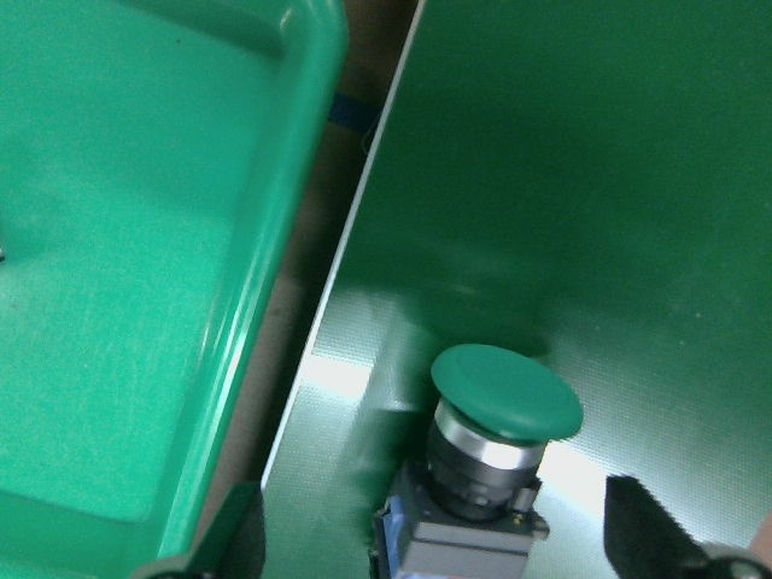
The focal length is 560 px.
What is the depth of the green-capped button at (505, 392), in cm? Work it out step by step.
Actual span ≈ 4.0 cm
Endpoints: (437, 358), (578, 429)
Span in pixels = √((578 - 437)² + (429 - 358)²) = 158 px
Depth = focal length · actual span / span in pixels = 560 · 4.0 / 158 = 14.2 cm
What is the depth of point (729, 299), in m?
0.160
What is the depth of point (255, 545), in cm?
13.8
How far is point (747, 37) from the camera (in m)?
0.142
